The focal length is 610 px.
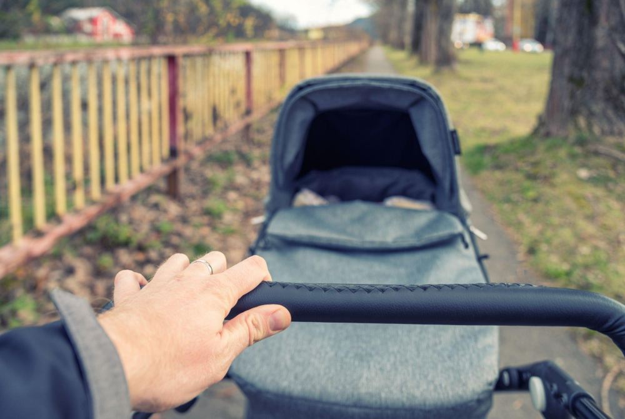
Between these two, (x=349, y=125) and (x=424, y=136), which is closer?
(x=424, y=136)

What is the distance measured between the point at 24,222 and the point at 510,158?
5498 millimetres

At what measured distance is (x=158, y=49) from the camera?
5.23 metres

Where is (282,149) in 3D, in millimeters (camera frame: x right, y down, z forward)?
(-143, -291, 2934)

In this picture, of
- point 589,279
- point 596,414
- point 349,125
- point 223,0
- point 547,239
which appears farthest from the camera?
point 223,0

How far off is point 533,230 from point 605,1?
280 cm

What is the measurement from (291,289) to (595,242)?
4545 mm

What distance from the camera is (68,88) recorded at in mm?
7246

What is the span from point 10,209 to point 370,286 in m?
3.01

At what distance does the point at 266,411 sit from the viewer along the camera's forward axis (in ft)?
6.02

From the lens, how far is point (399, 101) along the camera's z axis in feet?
9.63

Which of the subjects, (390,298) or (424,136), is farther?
(424,136)

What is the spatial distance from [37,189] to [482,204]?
441 centimetres

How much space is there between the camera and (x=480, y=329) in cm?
189

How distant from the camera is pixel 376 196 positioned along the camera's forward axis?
10.8 ft

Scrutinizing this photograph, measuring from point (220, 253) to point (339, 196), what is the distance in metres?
2.11

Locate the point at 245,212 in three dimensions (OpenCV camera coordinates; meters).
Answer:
(-0.64, 0.03, 5.83)

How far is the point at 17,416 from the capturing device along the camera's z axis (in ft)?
2.30

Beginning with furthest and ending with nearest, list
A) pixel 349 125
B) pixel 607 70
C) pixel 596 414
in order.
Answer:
pixel 607 70
pixel 349 125
pixel 596 414

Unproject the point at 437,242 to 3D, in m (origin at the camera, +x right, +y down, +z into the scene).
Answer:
(0.49, 0.13, 2.36)

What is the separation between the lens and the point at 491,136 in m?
9.46

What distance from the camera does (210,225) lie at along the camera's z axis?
533 centimetres

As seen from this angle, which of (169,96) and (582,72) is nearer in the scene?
(169,96)
